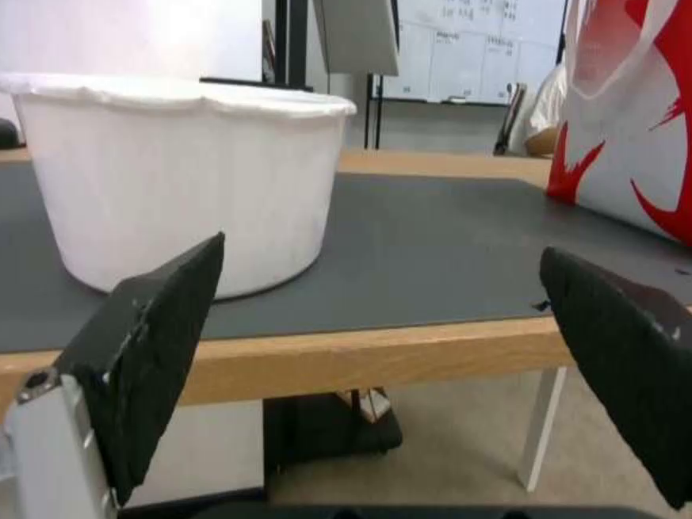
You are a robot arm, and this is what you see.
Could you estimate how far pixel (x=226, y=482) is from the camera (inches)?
42.7 in from the camera.
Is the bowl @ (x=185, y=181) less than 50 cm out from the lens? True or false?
true
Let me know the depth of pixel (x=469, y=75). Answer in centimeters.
299.8 cm.
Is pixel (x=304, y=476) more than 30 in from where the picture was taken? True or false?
true
